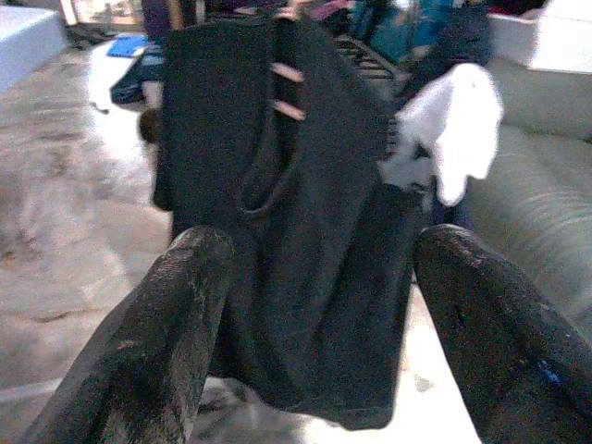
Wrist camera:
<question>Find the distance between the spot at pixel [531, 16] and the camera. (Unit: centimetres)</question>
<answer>102.8 cm</answer>
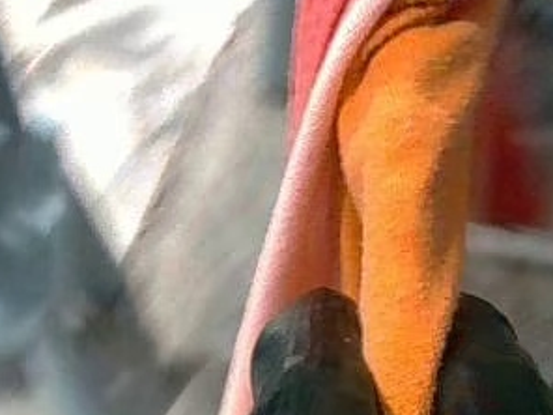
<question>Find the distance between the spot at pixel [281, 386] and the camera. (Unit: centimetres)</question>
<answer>6.9 cm</answer>
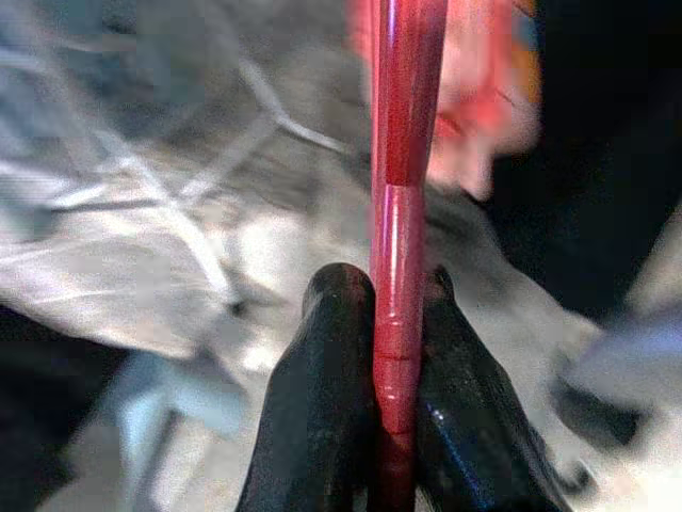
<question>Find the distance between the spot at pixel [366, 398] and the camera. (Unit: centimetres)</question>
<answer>5.9 cm</answer>
